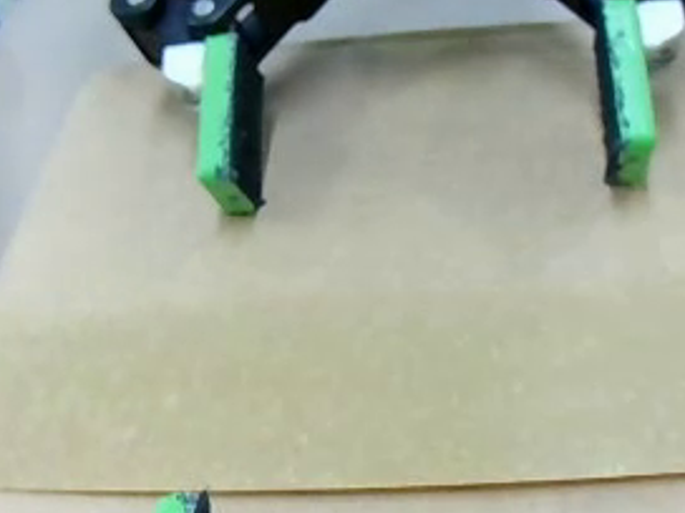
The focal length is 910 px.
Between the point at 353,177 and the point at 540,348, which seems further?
the point at 353,177

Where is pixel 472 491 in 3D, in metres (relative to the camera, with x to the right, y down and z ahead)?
(0.021, 0.039, 0.147)

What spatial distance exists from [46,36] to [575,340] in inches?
16.74

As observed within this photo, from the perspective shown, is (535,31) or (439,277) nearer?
(439,277)

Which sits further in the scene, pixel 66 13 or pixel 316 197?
pixel 66 13

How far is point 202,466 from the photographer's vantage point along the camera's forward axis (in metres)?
0.159

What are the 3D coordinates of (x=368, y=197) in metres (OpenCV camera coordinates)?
(0.006, -0.013, 0.201)

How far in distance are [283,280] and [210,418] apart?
0.115ft

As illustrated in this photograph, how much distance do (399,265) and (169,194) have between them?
2.45 inches

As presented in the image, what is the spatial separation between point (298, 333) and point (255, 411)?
0.019 m

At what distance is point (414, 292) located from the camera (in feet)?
0.589

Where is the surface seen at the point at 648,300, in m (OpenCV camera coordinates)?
(0.058, 0.008, 0.168)

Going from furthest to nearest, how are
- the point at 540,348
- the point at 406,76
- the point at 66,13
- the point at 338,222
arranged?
the point at 66,13, the point at 406,76, the point at 338,222, the point at 540,348

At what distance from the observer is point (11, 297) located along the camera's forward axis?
197mm

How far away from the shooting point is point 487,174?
0.200 m

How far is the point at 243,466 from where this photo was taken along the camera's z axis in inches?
6.19

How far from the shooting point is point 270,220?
20.2cm

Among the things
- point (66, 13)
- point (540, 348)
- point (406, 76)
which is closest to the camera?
point (540, 348)

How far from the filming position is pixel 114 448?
164 millimetres

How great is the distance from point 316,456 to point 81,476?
0.144 feet

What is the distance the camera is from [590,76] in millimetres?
222

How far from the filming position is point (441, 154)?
0.682 ft

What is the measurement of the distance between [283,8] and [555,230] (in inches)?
3.65
